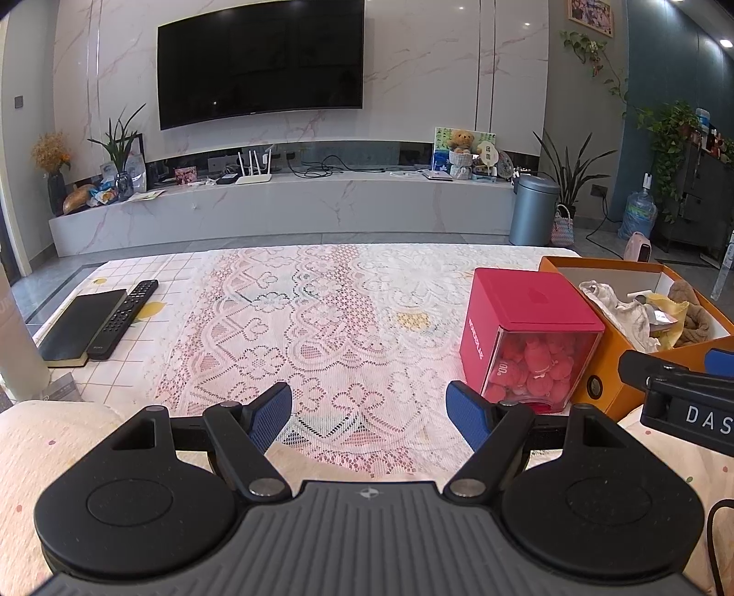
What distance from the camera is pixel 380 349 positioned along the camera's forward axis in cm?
42.7

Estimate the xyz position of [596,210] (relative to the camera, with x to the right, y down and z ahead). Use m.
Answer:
(1.706, -0.714, 2.092)

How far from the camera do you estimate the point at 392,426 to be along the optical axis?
1.072 feet

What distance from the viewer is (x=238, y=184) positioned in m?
1.671

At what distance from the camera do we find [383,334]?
455 mm

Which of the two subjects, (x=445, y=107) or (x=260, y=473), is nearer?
(x=260, y=473)

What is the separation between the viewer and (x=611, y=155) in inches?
73.00

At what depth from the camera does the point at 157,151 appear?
1.690 m

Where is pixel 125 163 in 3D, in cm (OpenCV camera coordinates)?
(-150.9, -87.8, 158.9)

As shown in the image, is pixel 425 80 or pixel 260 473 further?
pixel 425 80

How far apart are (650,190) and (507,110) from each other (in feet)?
4.421

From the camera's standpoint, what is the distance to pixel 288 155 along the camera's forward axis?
1.827 metres

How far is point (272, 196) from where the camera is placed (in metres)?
1.703

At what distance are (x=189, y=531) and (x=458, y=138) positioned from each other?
2.052 metres

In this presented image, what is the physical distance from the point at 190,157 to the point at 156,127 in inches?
12.64

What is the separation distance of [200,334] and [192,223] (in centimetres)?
157.7

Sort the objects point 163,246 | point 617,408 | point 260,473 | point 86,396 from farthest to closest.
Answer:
point 163,246 → point 86,396 → point 617,408 → point 260,473

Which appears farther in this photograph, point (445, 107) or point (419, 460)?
point (445, 107)

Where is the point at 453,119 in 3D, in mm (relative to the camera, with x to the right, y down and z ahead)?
(491, -1092, 1757)

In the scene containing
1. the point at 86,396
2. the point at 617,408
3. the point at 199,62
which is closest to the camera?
the point at 617,408

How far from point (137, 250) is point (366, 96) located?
1.619 meters

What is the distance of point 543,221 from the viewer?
1.650 metres

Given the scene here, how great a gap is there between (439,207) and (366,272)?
135.7cm
